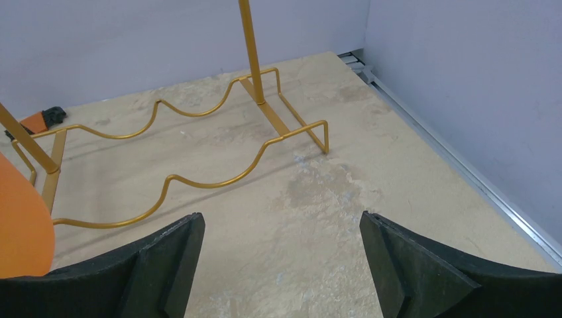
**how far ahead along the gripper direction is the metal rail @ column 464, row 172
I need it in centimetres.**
Still 13.6cm.

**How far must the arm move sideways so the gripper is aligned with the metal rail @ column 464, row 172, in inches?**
Best guess: 8.2in right.

